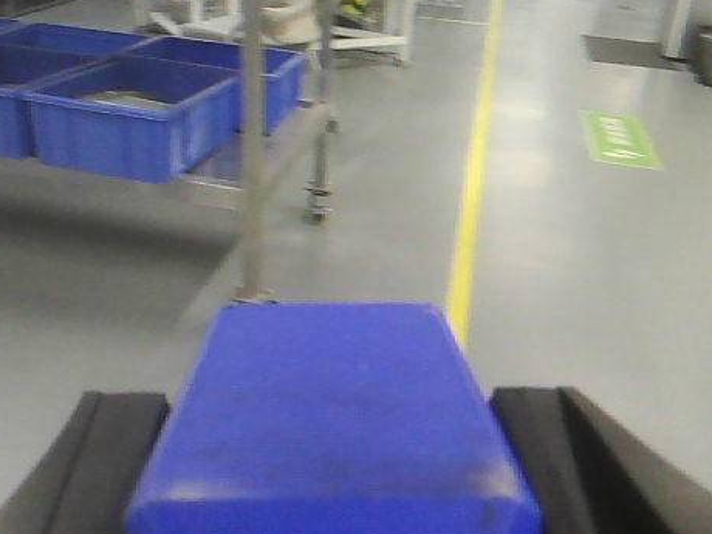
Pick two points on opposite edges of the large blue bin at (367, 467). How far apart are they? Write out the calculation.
Physical span ≈ 4.1 cm
Opposite edges: (147, 467), (519, 467)
Span in the image = 519 − 147 = 372 px
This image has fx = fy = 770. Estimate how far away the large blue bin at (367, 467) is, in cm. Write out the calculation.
Depth = focal length × physical span ÷ span in the image = 770 × 4.1 ÷ 372 = 8.5 cm
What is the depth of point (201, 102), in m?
1.843
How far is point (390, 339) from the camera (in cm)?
11.3
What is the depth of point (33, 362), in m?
1.678
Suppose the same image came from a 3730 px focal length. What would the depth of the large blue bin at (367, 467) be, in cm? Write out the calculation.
Depth = focal length × physical span ÷ span in the image = 3730 × 4.1 ÷ 372 = 41.1 cm
